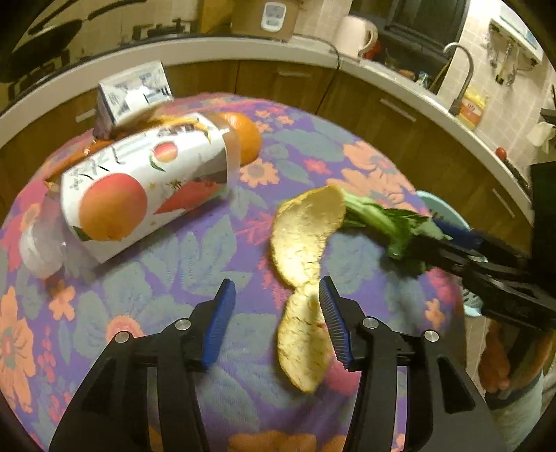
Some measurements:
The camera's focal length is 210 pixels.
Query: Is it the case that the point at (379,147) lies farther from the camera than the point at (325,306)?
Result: yes
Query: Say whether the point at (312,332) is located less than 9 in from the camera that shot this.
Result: yes
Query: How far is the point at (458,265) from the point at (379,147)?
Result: roughly 29.0 in
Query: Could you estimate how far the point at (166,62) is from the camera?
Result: roughly 10.3 in
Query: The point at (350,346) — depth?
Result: roughly 2.6 in
